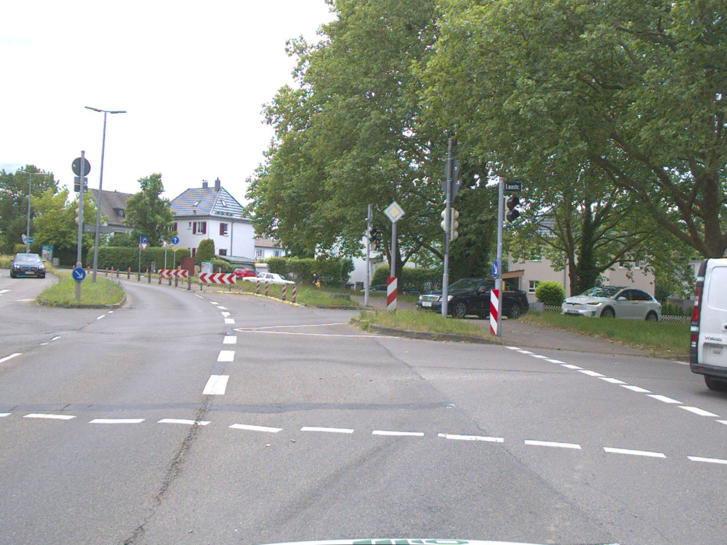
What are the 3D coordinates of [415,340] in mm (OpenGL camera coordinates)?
(1116, -1386, -15596)

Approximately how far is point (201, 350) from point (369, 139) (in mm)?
23417

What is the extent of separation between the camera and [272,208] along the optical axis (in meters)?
45.3

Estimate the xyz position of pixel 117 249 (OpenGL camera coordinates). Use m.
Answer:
(-26.80, 2.43, -80.07)

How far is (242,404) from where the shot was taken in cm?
819

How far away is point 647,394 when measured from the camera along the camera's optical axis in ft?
32.2

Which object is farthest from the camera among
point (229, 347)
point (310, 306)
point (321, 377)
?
point (310, 306)

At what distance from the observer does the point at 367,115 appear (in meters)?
38.6

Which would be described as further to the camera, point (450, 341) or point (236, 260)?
point (236, 260)

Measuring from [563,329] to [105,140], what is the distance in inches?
973

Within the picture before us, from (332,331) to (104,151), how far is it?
22.5 metres

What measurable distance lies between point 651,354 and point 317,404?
10.1 metres

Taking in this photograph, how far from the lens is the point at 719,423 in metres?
8.22

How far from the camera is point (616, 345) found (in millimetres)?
16868

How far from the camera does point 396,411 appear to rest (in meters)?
7.91

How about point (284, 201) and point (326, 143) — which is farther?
point (284, 201)

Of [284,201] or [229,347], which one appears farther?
[284,201]

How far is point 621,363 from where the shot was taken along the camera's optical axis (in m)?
13.6

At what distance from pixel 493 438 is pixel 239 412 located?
270 centimetres

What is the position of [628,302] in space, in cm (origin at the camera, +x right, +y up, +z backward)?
(1082, -116, -2986)

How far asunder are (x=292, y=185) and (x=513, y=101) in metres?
23.3

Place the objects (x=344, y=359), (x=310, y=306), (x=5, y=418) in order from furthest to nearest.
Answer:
(x=310, y=306) > (x=344, y=359) > (x=5, y=418)

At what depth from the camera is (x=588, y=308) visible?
29.0m
